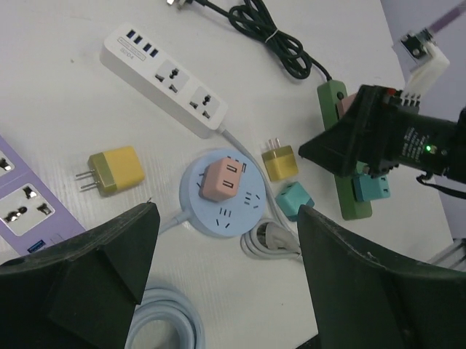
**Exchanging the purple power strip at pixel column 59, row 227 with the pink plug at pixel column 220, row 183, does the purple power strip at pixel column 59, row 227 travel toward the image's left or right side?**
right

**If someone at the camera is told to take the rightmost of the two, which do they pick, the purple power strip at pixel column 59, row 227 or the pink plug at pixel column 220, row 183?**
the pink plug

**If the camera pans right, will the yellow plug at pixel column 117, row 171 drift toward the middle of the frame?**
no

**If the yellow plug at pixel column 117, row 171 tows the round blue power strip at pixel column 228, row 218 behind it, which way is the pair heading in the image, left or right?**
left

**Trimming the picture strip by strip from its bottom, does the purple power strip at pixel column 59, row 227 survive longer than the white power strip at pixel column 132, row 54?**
no

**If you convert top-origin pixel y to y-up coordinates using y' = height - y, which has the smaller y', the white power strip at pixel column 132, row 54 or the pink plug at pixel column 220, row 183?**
the pink plug

